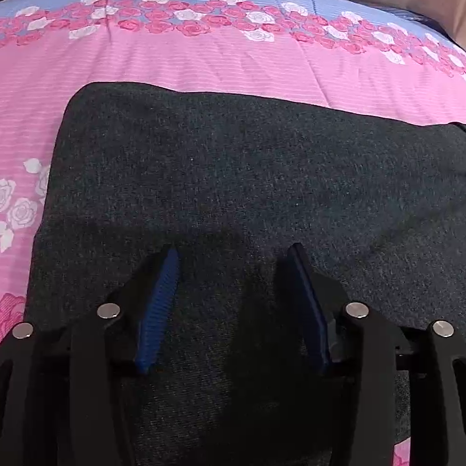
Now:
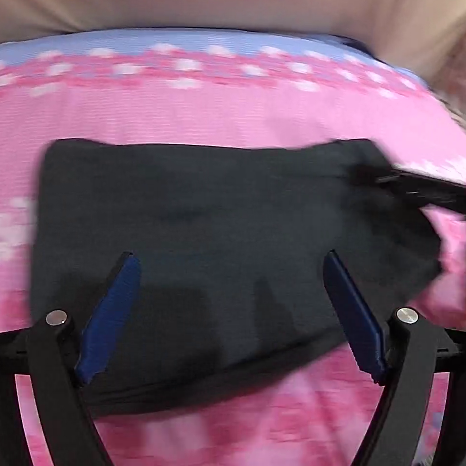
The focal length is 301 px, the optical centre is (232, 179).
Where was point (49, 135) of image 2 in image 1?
[86, 80]
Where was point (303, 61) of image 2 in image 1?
[386, 32]
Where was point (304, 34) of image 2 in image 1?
[382, 5]
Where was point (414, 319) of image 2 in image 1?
on the gripper
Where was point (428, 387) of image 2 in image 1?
on the gripper
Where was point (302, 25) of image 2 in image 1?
out of view
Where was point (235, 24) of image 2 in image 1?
out of view
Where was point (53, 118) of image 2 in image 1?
[92, 62]
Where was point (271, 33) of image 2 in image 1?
out of view
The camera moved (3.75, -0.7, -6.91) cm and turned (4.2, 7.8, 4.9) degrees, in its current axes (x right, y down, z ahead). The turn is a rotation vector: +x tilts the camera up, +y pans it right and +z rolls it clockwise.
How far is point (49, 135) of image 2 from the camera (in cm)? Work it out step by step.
In image 1: (86, 80)
Lens distortion: too large to triangulate
Depth: about 27.3 cm
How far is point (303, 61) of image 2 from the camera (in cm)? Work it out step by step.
In image 1: (386, 32)
Lens distortion: too large to triangulate
Depth: about 49.9 cm
